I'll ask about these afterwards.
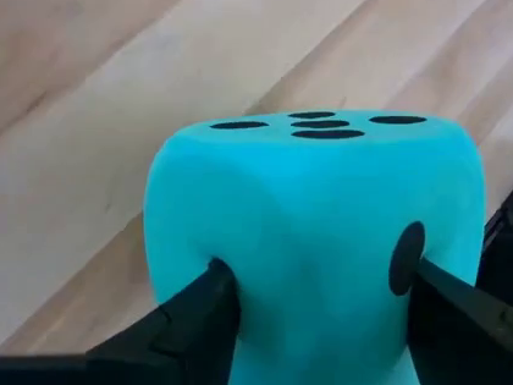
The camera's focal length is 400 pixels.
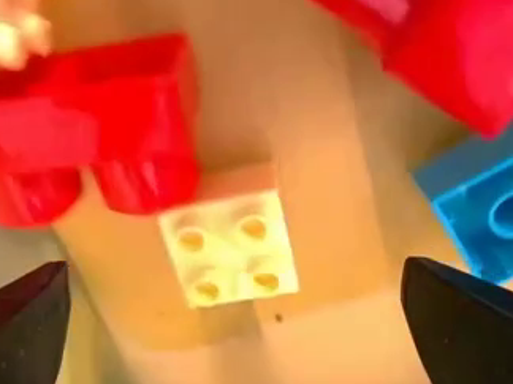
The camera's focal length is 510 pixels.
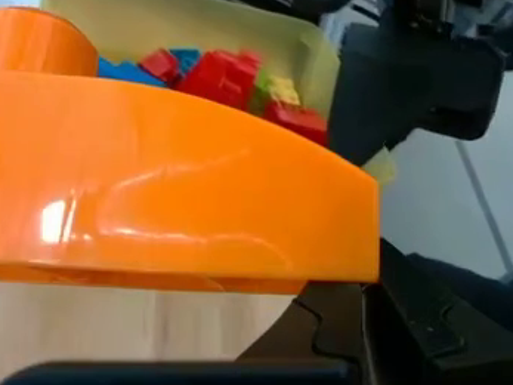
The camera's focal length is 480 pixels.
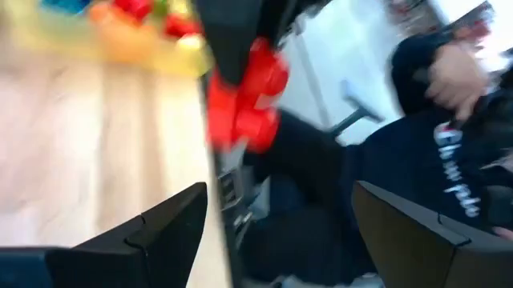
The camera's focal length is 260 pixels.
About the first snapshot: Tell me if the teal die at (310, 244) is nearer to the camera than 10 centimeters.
Yep

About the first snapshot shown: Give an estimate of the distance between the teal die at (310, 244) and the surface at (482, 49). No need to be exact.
~20 centimeters

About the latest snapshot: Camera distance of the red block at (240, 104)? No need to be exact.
~14 centimeters

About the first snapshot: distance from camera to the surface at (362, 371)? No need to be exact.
~8 centimeters

